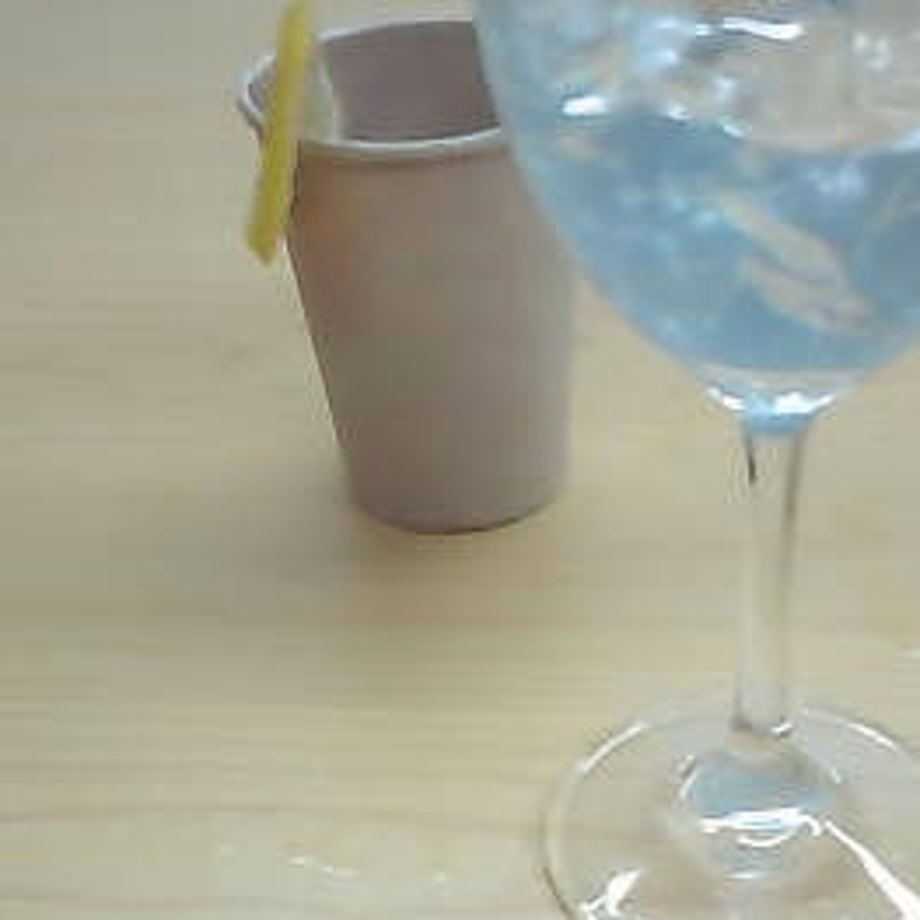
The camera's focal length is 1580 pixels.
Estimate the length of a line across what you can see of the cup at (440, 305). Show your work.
Real size ≈ 11.1 cm
Edge pixels: (370, 26), (494, 521)
Size in pixels = √((494 - 370)² + (521 - 26)²) = 510 px
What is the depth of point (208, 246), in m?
0.49
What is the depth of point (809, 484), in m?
0.37
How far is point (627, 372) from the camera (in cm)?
41.4
